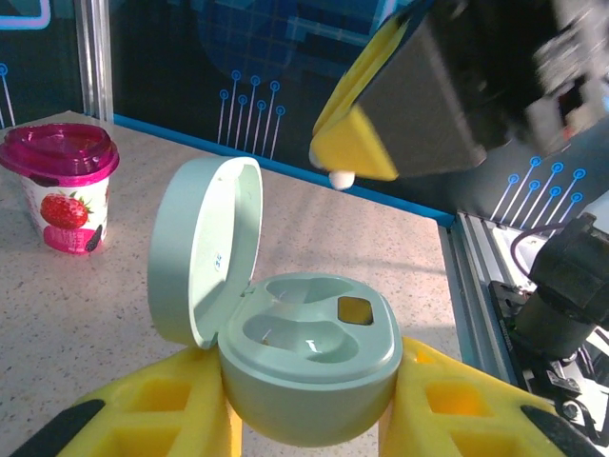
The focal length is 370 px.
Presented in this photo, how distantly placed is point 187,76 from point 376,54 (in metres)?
0.615

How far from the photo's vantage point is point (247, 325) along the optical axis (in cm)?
8.0

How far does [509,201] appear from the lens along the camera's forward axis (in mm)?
653

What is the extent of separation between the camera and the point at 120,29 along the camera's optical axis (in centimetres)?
67.1

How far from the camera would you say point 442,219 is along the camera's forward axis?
0.686 meters

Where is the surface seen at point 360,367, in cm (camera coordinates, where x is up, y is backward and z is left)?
(-2.5, -6.7, -1.0)

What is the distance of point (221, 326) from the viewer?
0.082 m

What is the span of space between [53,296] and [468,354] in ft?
1.369

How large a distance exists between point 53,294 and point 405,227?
0.469 metres

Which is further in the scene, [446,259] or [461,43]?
[446,259]

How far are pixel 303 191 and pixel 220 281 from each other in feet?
1.700

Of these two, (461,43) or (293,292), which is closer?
(293,292)

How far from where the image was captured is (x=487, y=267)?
542mm

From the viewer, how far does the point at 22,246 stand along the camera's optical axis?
37.3cm

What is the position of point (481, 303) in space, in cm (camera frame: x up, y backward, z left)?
(-9.6, -47.2, -22.6)

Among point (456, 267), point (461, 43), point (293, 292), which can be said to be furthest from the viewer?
point (456, 267)

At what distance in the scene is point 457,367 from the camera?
0.072 m
